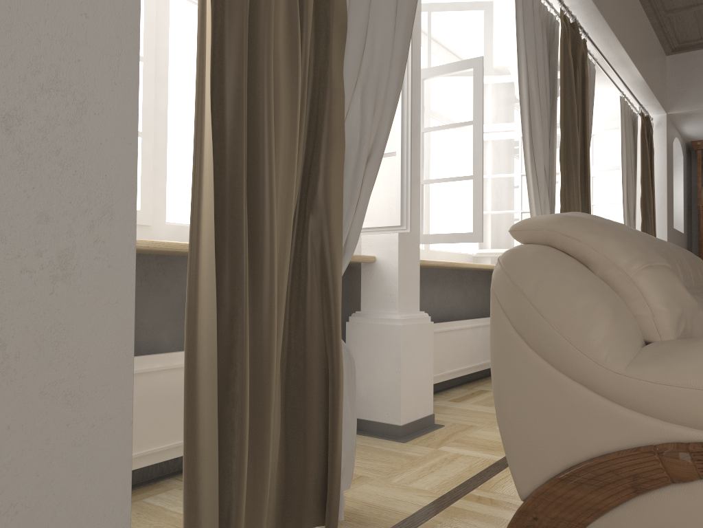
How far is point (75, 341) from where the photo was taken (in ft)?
2.98

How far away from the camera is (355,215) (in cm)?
184

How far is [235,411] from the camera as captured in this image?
4.26 feet

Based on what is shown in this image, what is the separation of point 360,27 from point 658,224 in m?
4.93

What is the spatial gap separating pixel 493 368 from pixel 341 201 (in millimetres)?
619

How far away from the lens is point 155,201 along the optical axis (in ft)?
7.33

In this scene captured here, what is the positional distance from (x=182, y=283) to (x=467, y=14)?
2.53m

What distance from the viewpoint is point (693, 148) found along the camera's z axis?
7274 millimetres

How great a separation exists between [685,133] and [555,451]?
6128mm

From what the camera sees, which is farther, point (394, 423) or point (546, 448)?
point (394, 423)

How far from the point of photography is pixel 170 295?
84.7 inches

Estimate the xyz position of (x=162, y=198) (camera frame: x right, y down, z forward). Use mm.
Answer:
(-702, -243, 2260)

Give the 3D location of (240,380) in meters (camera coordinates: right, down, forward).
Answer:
(-0.24, 0.25, 1.29)

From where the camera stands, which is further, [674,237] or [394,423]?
[674,237]

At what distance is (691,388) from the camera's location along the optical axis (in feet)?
4.47

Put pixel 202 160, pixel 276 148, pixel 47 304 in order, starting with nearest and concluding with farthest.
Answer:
pixel 47 304
pixel 202 160
pixel 276 148

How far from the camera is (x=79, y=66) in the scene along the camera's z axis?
36.2 inches

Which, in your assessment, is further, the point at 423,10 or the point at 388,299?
the point at 423,10

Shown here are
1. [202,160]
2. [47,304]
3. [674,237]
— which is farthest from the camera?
[674,237]

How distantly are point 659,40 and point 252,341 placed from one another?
5489mm

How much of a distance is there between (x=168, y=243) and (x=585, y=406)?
1258 mm

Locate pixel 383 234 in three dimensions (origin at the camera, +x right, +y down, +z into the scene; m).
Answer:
(0.15, -0.13, 2.78)

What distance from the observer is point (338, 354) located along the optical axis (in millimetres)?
1594
